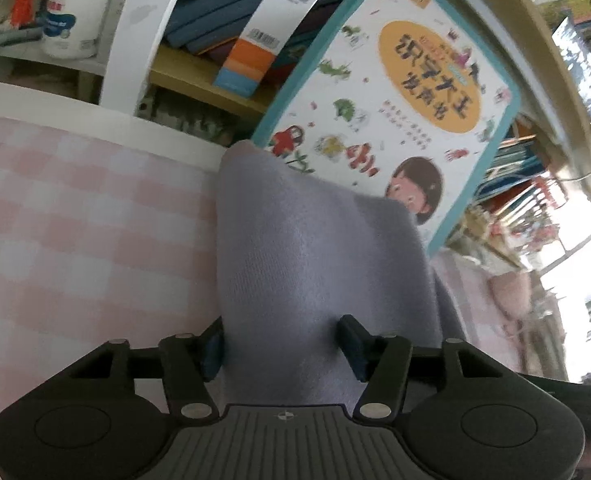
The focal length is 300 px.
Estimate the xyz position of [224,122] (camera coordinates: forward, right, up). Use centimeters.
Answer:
(29.9, -7.4, 12.4)

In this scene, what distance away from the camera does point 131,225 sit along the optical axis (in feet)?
0.603

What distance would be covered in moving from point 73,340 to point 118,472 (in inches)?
4.96

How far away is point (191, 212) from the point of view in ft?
0.716

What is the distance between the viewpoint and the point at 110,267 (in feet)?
0.527

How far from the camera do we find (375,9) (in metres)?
0.212

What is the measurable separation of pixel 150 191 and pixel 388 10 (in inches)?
10.37

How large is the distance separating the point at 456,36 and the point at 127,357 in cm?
36.7

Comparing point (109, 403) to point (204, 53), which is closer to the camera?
point (109, 403)

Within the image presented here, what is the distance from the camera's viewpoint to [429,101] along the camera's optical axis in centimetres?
25.7

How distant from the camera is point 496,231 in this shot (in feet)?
1.776

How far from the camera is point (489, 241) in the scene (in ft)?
1.656

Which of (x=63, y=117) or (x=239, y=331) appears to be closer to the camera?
(x=239, y=331)

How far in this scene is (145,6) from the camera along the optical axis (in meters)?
0.162

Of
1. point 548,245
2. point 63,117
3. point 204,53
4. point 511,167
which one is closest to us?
point 63,117

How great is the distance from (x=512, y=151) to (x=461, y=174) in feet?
0.761

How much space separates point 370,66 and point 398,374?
0.252 meters

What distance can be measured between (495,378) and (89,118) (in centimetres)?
31.1

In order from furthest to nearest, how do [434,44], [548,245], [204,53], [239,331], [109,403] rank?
[548,245], [204,53], [434,44], [239,331], [109,403]

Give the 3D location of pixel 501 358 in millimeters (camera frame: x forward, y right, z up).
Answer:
(372, 325, -183)

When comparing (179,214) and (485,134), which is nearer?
(179,214)

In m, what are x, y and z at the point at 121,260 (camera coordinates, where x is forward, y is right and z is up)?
(0.167, -0.108, -0.012)

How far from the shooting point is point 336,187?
23.5 cm
